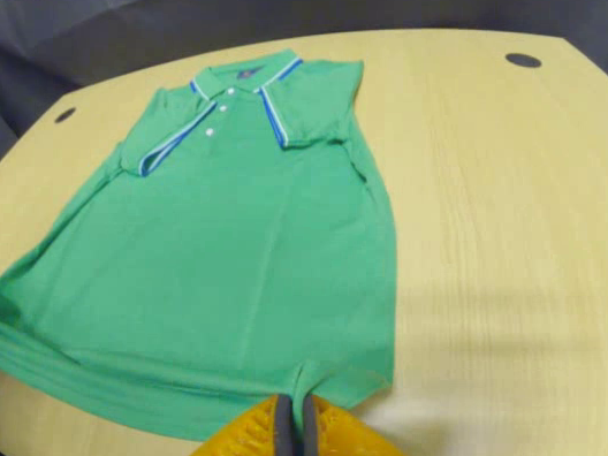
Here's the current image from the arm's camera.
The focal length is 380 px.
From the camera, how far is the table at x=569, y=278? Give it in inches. 8.3 in
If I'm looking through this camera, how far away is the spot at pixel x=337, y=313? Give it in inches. 9.2 in
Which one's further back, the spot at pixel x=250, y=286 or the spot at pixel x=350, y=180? The spot at pixel x=350, y=180
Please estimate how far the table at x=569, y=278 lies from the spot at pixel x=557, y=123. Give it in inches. 8.8 in
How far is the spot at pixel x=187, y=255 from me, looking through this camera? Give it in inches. 11.6 in
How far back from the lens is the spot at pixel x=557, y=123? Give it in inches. 12.6 in
